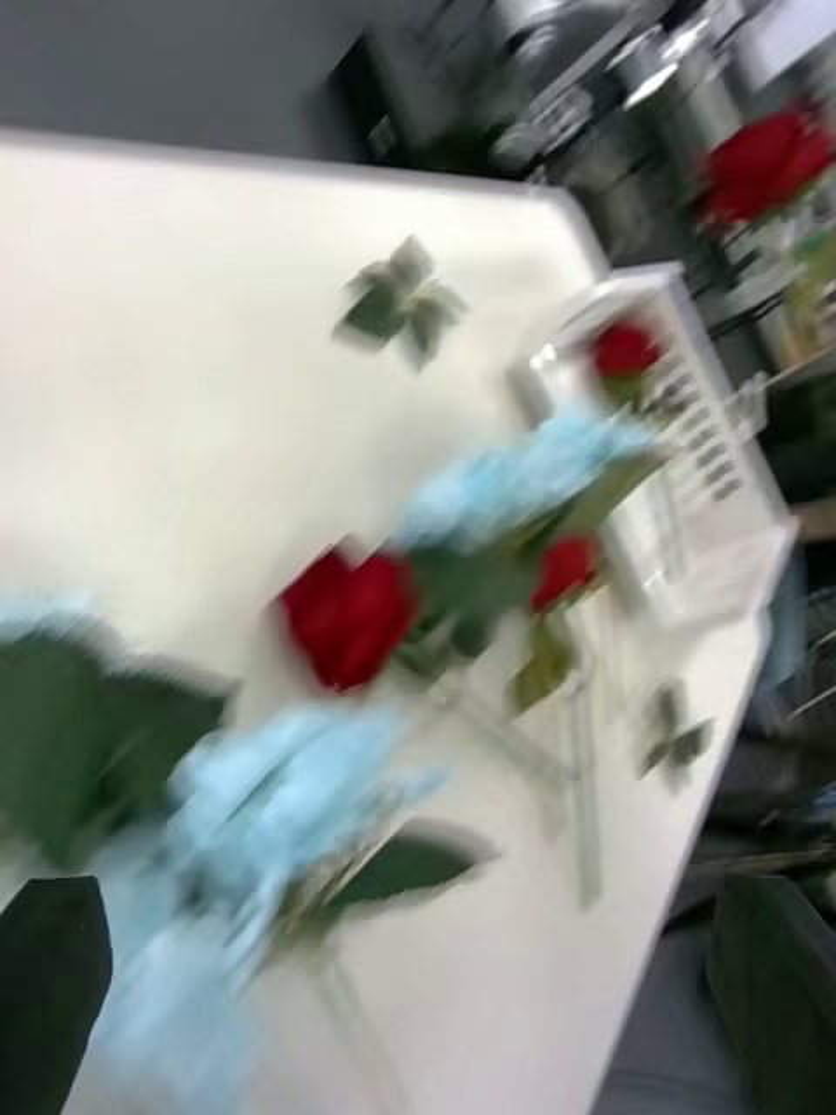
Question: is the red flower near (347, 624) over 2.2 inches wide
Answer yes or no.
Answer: Yes.

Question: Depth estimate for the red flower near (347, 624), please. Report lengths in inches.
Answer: ~15.1 inches.

